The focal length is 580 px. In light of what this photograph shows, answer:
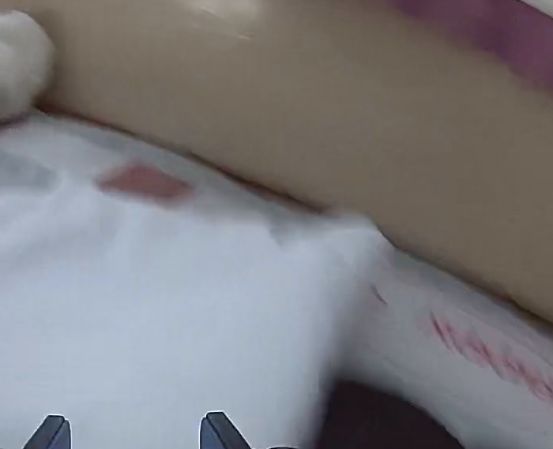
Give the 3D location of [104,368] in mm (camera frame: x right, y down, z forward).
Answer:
(-78, 66, 256)

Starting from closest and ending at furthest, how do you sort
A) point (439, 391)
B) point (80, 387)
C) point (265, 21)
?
point (80, 387)
point (439, 391)
point (265, 21)

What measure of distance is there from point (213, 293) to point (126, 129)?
0.292 metres

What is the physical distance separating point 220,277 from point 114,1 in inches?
12.00

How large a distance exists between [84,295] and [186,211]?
100mm

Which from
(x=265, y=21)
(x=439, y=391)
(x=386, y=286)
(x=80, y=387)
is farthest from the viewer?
(x=265, y=21)

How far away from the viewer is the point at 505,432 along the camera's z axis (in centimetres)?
28.0

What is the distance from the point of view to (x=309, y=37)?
1.412 ft

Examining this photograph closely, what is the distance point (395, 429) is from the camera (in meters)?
0.269

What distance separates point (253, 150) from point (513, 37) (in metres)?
0.234

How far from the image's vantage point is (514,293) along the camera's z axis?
0.438 metres

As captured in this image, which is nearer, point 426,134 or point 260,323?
point 260,323

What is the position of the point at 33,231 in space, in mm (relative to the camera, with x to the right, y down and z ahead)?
(-140, 3, 322)

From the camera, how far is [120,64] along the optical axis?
514 mm

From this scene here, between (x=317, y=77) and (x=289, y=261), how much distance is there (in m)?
0.175

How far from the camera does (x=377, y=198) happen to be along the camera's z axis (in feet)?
1.522

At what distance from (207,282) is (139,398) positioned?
8.4cm

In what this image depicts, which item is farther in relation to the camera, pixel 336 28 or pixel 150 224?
pixel 336 28

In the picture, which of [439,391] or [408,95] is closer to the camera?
[439,391]

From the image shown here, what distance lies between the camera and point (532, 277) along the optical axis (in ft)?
1.401

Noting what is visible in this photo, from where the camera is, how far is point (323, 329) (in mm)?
295

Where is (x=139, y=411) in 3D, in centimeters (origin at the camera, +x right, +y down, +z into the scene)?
(-5.7, 8.0, 23.8)

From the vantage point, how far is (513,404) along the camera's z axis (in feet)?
0.978
